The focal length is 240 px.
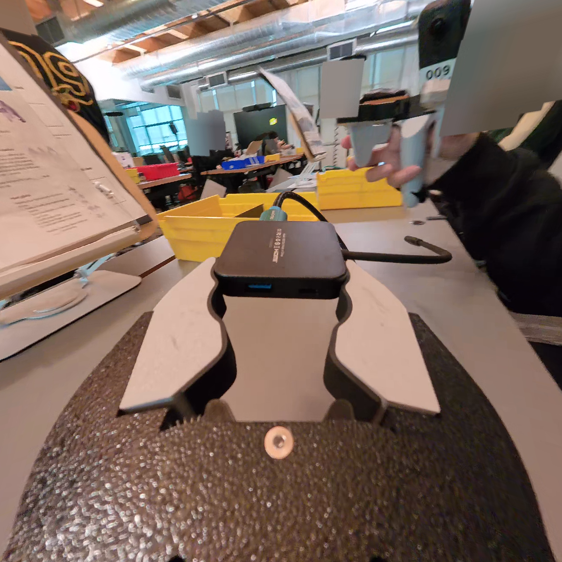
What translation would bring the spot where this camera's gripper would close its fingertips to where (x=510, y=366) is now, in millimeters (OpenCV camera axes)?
(217, 91, 79)

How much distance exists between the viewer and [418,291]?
1.117 ft

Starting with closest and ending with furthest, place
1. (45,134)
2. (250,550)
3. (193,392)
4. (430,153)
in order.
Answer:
(250,550) < (193,392) < (430,153) < (45,134)

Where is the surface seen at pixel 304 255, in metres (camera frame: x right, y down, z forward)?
(0.012, -0.012, 0.115)

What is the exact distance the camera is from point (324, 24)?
4.40m

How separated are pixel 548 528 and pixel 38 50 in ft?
5.66

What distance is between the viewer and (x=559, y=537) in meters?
0.13

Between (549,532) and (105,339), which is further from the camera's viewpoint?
(105,339)

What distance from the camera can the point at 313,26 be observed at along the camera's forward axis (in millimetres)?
4404

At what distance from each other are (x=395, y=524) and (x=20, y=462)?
0.969 ft

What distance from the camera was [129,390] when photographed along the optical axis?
0.206 ft

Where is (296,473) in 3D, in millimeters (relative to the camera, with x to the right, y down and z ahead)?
(3, 37, 45)

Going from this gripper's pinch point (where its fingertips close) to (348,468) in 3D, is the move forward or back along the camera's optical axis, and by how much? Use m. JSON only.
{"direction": "back", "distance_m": 0.098}

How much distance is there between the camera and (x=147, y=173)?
2.02 metres

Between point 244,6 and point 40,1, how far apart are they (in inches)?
130.22

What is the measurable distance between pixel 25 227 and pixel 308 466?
1.365ft

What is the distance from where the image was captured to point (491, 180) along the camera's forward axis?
0.29 m

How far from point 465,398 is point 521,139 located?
114.2 cm

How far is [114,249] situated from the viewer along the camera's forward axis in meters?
0.37

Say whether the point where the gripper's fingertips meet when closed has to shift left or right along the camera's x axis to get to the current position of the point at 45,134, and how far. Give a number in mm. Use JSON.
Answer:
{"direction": "left", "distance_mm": 346}

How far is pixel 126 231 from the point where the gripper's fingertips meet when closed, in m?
0.35

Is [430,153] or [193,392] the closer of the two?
[193,392]

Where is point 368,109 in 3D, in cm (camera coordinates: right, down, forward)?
(9.2, -18.1, 24.9)

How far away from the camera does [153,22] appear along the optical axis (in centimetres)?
331.8

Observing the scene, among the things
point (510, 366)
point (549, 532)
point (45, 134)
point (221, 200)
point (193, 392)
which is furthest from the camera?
point (221, 200)

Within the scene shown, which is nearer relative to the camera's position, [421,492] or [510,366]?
[421,492]

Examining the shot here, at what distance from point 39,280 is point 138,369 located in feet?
1.09
